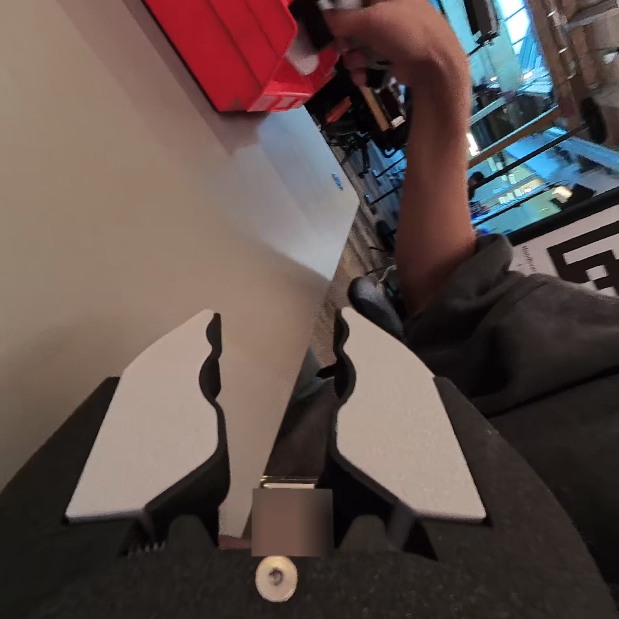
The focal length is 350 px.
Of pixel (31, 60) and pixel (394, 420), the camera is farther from pixel (31, 60).
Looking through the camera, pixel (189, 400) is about three inches away.
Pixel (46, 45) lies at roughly eight inches from the camera.
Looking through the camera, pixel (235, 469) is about seven inches away.
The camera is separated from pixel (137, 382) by three inches.
